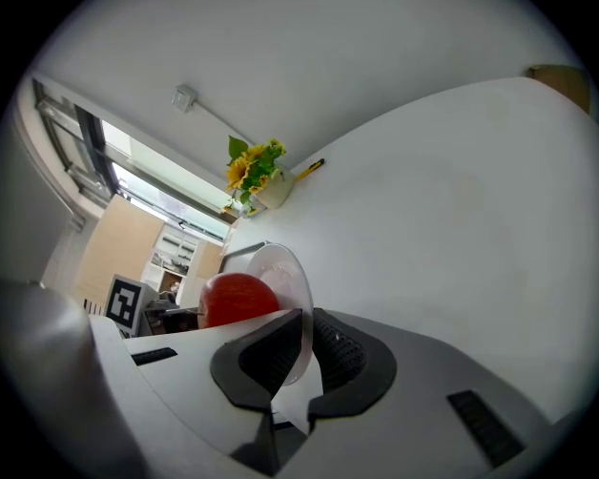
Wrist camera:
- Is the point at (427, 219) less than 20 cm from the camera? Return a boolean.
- true
